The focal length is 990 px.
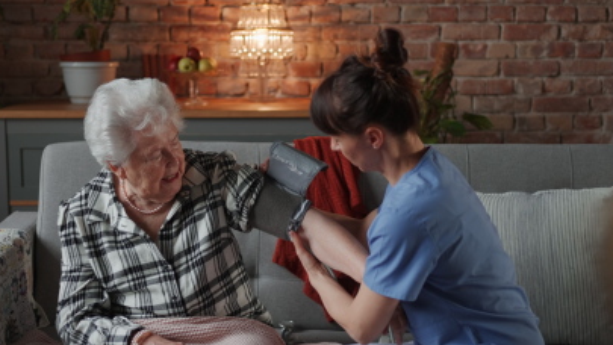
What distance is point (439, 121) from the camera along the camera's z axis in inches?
161

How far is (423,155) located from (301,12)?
249cm

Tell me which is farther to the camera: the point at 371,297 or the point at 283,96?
the point at 283,96

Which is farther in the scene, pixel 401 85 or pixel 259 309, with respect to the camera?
pixel 259 309

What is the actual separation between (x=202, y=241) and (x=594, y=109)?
8.86ft

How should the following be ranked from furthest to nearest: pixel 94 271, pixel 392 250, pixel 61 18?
pixel 61 18 → pixel 94 271 → pixel 392 250

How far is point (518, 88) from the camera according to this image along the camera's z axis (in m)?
4.37

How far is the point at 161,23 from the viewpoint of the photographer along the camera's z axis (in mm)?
4260

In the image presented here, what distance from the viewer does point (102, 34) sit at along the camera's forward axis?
4218mm

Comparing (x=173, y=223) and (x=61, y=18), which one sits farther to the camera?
(x=61, y=18)

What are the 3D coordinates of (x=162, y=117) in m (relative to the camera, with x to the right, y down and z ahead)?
(-0.31, -0.12, 2.13)

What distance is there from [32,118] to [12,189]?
285mm

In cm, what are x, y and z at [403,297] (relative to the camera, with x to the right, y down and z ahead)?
(17, 23, 180)

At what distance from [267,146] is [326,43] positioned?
5.43 feet

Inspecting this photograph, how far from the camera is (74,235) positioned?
2179mm

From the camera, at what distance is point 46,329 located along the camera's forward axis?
2.54 m

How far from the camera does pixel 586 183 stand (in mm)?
2695

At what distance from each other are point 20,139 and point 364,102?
2.32 meters

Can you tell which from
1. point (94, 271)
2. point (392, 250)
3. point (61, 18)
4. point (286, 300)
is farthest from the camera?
point (61, 18)

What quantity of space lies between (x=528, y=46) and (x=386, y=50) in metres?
2.61

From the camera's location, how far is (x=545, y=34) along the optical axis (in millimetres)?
4342

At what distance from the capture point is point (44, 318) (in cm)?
246

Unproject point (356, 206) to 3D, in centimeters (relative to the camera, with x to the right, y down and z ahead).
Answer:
(13, 9, 259)
